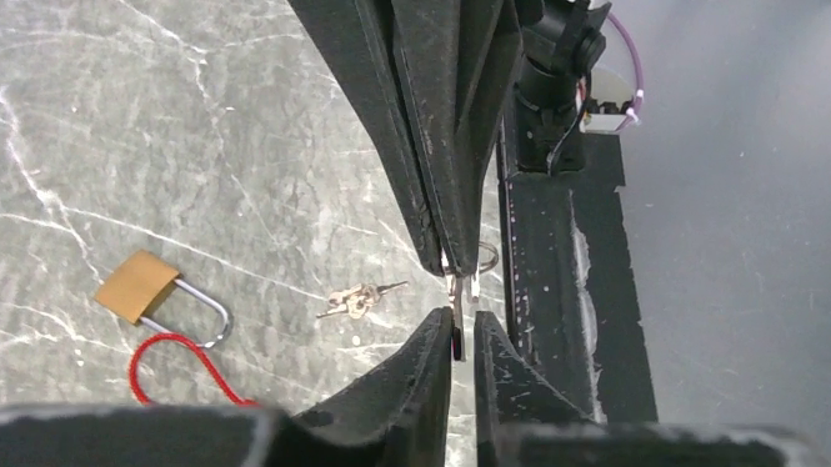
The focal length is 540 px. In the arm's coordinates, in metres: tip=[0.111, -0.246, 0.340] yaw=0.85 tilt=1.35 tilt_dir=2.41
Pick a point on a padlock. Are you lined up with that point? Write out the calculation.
Padlock: at (146, 290)
Spot straight below the gripper: (451, 457)
Offset right in the picture ≈ -0.269 m
Offset up in the picture ≈ 0.127 m
Picture right, in the arm's axes = (cos(yaw), sin(yaw)) = (cos(0.85), sin(0.85)) = (0.660, 0.751)
Picture up, in the arm's axes = (-sin(yaw), cos(yaw)) = (-0.751, 0.660)
Move = offset right · picture right + offset up · picture up = -0.269 · (0.660, 0.751) + 0.127 · (-0.751, 0.660) = (-0.273, -0.118) m
New position = tip + move = (0.111, -0.246) + (-0.273, -0.118) = (-0.162, -0.364) m
Length of the move = √((-0.273)² + (-0.118)²) = 0.297 m
Lined up (within 0.02 m)? 0.297 ≥ 0.02, so no
